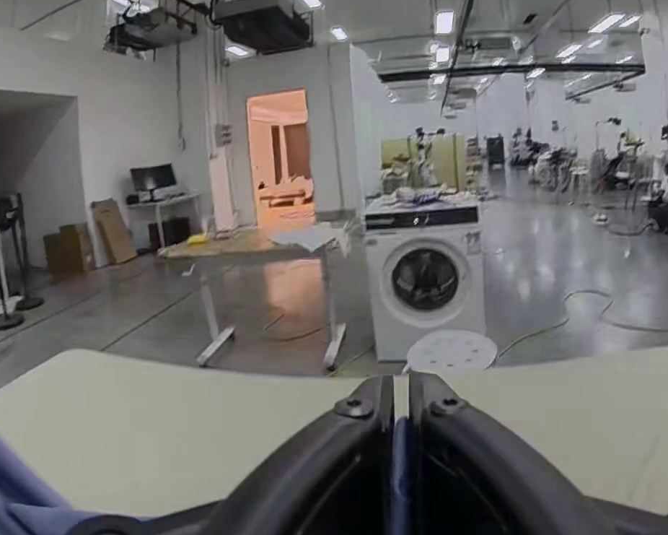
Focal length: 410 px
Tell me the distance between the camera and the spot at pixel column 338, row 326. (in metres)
roughly 2.6 m
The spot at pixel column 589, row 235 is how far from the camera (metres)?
roughly 4.1 m
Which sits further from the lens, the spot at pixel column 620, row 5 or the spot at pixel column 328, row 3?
the spot at pixel column 328, row 3
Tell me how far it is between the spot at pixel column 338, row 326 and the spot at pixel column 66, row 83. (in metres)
roughly 4.9 m
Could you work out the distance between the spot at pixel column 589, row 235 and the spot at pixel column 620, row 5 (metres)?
roughly 5.9 m
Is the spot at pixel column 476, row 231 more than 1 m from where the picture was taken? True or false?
true
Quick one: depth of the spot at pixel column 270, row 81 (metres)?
roughly 6.7 m
